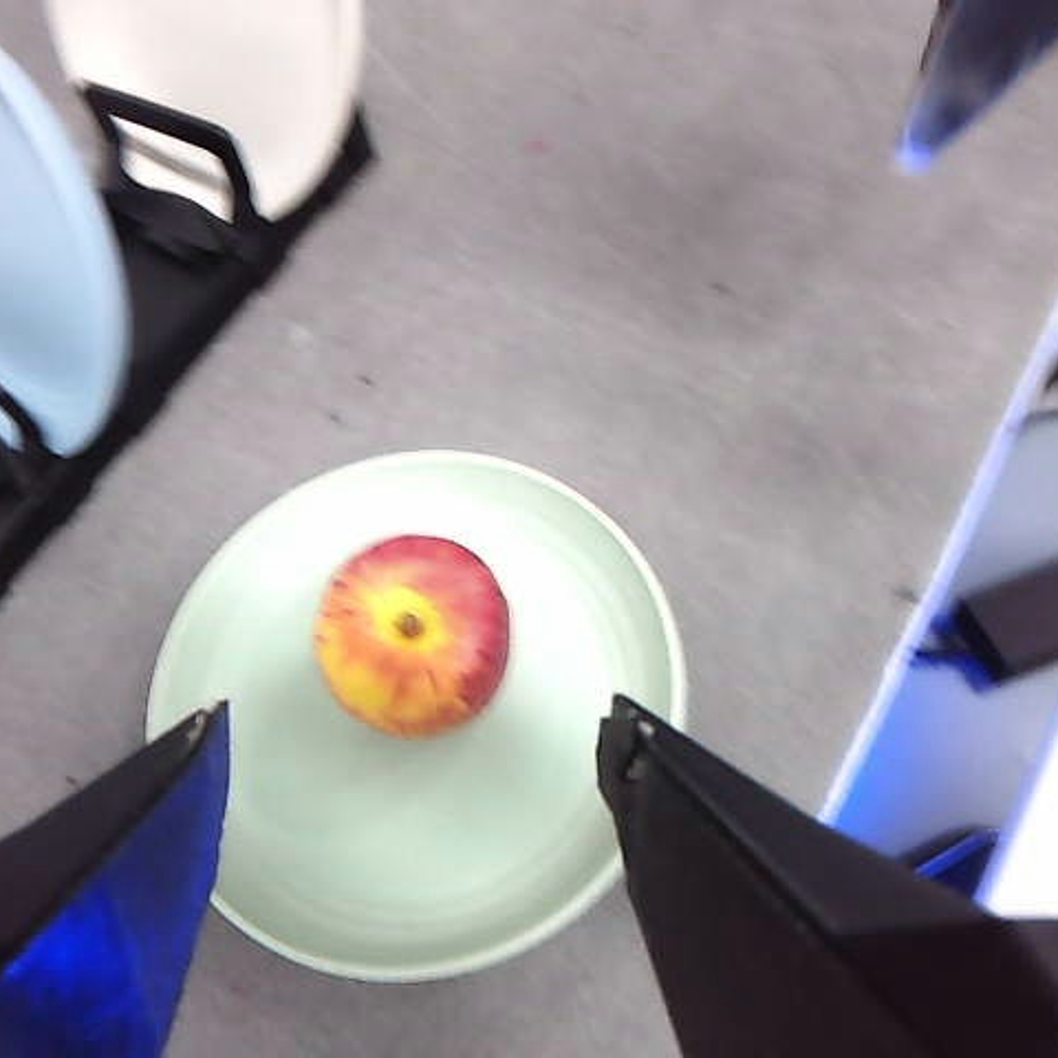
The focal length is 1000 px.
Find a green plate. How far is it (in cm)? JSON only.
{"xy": [384, 858], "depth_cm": 36.8}
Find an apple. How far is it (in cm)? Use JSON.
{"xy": [413, 616], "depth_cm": 33.0}
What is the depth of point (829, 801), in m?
0.348
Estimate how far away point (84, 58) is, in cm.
52.4
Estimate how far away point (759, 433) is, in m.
0.420
